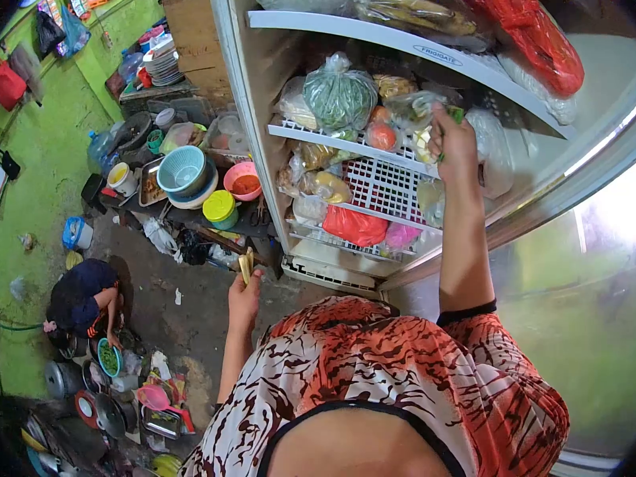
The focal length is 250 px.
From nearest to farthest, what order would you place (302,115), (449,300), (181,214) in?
(449,300)
(302,115)
(181,214)

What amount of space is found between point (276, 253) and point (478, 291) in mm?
1107

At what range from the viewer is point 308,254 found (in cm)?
116.4

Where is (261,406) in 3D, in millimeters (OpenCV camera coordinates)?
(-52, 155, 183)

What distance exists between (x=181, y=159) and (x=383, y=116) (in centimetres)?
74.3

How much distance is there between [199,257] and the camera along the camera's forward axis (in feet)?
3.899

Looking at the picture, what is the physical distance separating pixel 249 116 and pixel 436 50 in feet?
0.955

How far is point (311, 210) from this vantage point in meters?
0.761

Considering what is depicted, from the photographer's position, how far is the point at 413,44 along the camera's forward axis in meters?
0.188

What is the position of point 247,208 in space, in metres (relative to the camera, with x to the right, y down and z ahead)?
(-0.263, -0.112, 0.887)

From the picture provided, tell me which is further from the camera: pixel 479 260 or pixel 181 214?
pixel 181 214

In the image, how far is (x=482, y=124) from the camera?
1.043ft

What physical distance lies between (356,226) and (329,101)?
42.9 centimetres

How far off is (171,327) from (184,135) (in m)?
1.160

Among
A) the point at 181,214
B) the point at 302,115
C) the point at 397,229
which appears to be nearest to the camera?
the point at 302,115

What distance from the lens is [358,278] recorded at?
1178 millimetres

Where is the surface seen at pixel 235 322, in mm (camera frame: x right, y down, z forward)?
(-159, 161, 432)

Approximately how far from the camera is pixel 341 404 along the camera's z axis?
18.4 cm

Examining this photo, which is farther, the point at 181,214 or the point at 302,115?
the point at 181,214

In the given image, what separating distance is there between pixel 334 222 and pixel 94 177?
2.477 metres

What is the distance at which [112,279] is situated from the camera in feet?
4.163

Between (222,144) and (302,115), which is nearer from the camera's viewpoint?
(302,115)

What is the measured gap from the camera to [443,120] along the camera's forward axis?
0.293 metres
